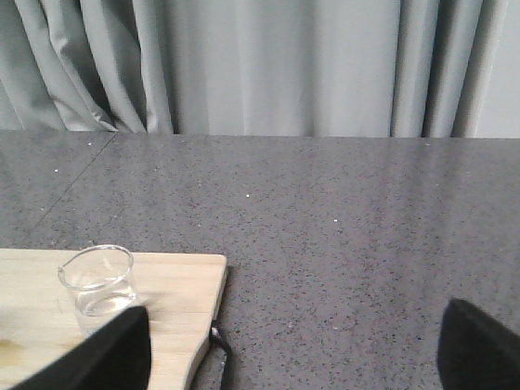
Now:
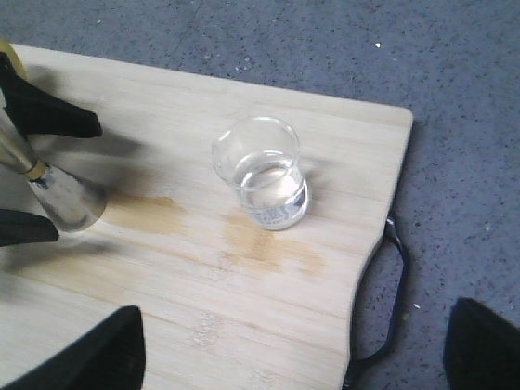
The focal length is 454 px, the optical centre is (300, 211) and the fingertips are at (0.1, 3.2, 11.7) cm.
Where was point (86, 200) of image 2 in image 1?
out of view
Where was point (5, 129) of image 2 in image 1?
out of view
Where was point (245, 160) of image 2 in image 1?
[87, 286]
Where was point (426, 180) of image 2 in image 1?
[242, 302]
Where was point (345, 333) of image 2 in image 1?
out of view
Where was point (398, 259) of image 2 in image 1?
[224, 357]
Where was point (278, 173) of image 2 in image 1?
[116, 299]
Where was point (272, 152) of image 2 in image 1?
[112, 279]
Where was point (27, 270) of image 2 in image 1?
out of view
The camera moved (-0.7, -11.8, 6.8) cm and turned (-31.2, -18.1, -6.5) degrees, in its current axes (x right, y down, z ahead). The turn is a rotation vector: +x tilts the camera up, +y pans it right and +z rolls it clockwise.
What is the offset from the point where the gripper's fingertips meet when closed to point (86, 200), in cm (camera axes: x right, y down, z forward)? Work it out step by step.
Match in image 1: out of view, so can't triangulate
Depth by eye ≈ 30.9 cm
Right of the camera ≈ -14.4 cm
Down from the camera ≈ -0.8 cm
Offset = (right, down, depth) - fingertips = (-14.4, -0.8, 30.9) - (0.1, 3.2, 11.7) = (-14.5, -4.0, 19.2) cm
Between the fingers? no
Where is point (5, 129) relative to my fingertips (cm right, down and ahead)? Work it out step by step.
Match in image 1: out of view, so can't triangulate
Depth by eye ≈ 25.2 cm
Right of the camera ≈ -16.2 cm
Down from the camera ≈ -4.5 cm
Offset = (right, down, depth) - fingertips = (-16.2, -4.5, 25.2) - (0.1, 3.2, 11.7) = (-16.3, -7.7, 13.5) cm
Between the fingers? no
